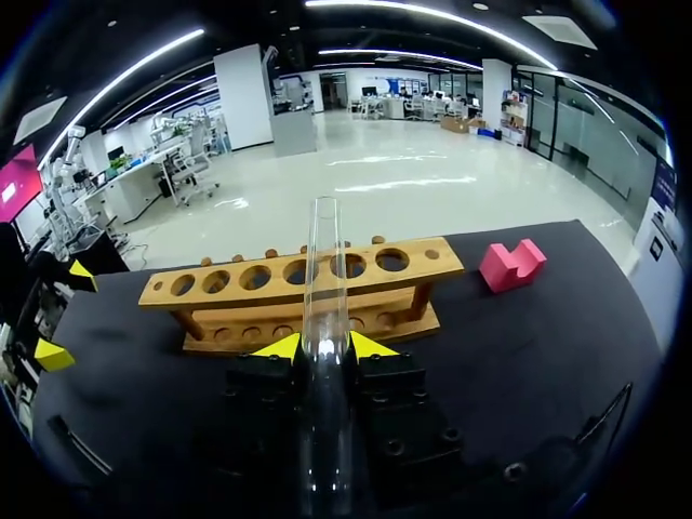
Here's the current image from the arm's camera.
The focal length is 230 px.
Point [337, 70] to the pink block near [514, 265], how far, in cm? about 680.1 centimeters
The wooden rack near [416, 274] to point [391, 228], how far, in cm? about 166.3 centimeters
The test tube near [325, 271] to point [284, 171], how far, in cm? about 303.5 centimeters
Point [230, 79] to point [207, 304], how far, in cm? about 508.2 centimeters
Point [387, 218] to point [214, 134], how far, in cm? about 434.5 centimeters
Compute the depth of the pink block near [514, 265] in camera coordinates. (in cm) about 18.3 centimeters
